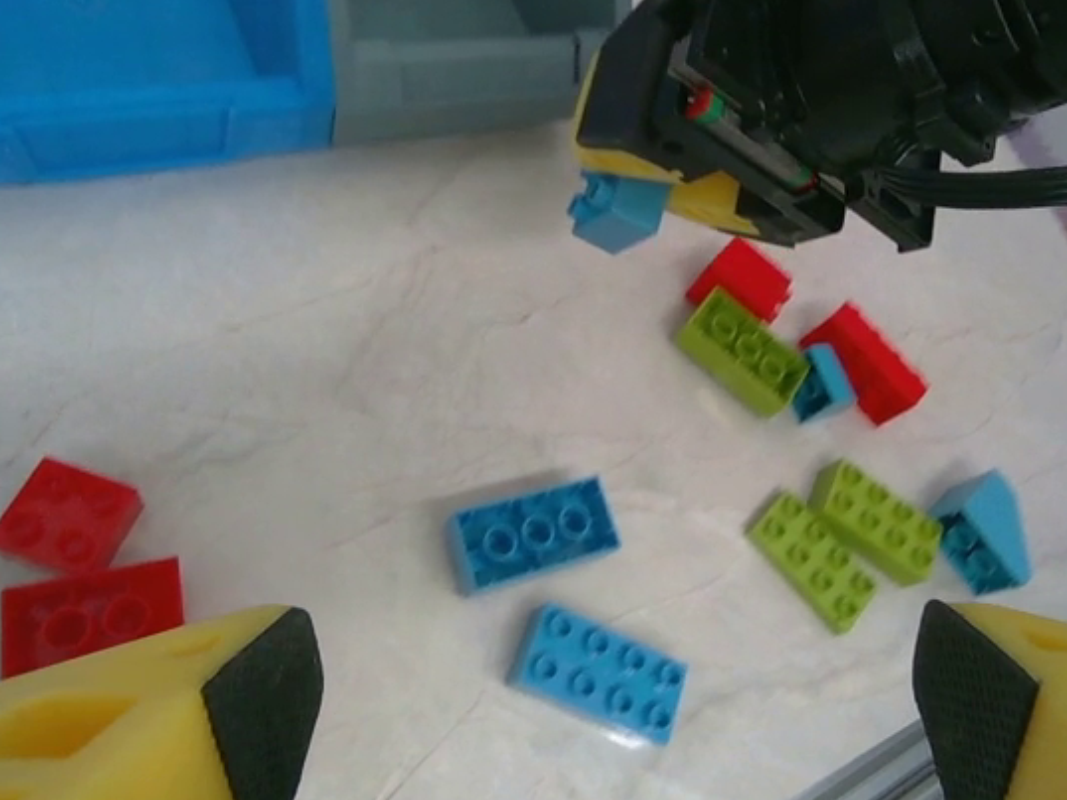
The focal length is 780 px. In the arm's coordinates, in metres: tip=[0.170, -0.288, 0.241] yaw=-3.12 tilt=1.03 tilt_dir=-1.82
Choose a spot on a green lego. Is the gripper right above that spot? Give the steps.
Green lego: at (867, 517)
Spot straight below the gripper: (356, 746)
Offset right in the picture: about 0.216 m
Offset up in the picture: about 0.098 m
Picture right, in the arm's axes = (cos(yaw), sin(yaw)) = (cos(-3.12), sin(-3.12)) = (-1.000, -0.022)
Picture up, in the arm's axes = (-sin(yaw), cos(yaw)) = (0.022, -1.000)
Move = offset right * picture right + offset up * picture up = 0.216 * (-1.000, -0.022) + 0.098 * (0.022, -1.000) = (-0.214, -0.103) m
Target = tip + move = (0.170, -0.288) + (-0.214, -0.103) = (-0.044, -0.391) m
Length of the move = sqrt((-0.214)^2 + (-0.103)^2) = 0.237 m
Lined up (within 0.02 m)? 0.237 >= 0.02, so no
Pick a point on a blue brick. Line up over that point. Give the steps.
Blue brick: at (579, 666)
Spot straight below the gripper: (356, 746)
Offset right in the picture: about 0.075 m
Offset up in the picture: about 0.027 m
Picture right, in the arm's axes = (cos(yaw), sin(yaw)) = (cos(-3.12), sin(-3.12)) = (-1.000, -0.022)
Picture up, in the arm's axes = (-sin(yaw), cos(yaw)) = (0.022, -1.000)
Move = offset right * picture right + offset up * picture up = 0.075 * (-1.000, -0.022) + 0.027 * (0.022, -1.000) = (-0.074, -0.029) m
Target = tip + move = (0.170, -0.288) + (-0.074, -0.029) = (0.096, -0.317) m
Length of the move = sqrt((-0.074)^2 + (-0.029)^2) = 0.079 m
Lined up already (within 0.02 m)? 0.079 >= 0.02, so no
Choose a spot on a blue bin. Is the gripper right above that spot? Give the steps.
Blue bin: at (155, 22)
Spot straight below the gripper: (356, 746)
Offset right in the picture: about -0.138 m
Offset up in the picture: about 0.301 m
Picture right, in the arm's axes = (cos(yaw), sin(yaw)) = (cos(-3.12), sin(-3.12)) = (-1.000, -0.022)
Picture up, in the arm's axes = (-sin(yaw), cos(yaw)) = (0.022, -1.000)
Move = offset right * picture right + offset up * picture up = -0.138 * (-1.000, -0.022) + 0.301 * (0.022, -1.000) = (0.145, -0.298) m
Target = tip + move = (0.170, -0.288) + (0.145, -0.298) = (0.315, -0.586) m
Length of the move = sqrt(0.145^2 + (-0.298)^2) = 0.331 m
Lined up (within 0.02 m)? 0.331 >= 0.02, so no
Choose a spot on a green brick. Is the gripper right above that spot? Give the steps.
Green brick: at (726, 340)
Spot straight below the gripper: (356, 746)
Offset right in the picture: about 0.148 m
Offset up in the picture: about 0.181 m
Picture right, in the arm's axes = (cos(yaw), sin(yaw)) = (cos(-3.12), sin(-3.12)) = (-1.000, -0.022)
Picture up, in the arm's axes = (-sin(yaw), cos(yaw)) = (0.022, -1.000)
Move = offset right * picture right + offset up * picture up = 0.148 * (-1.000, -0.022) + 0.181 * (0.022, -1.000) = (-0.144, -0.184) m
Target = tip + move = (0.170, -0.288) + (-0.144, -0.184) = (0.026, -0.472) m
Length of the move = sqrt((-0.144)^2 + (-0.184)^2) = 0.234 m
Lined up (within 0.02 m)? 0.234 >= 0.02, so no
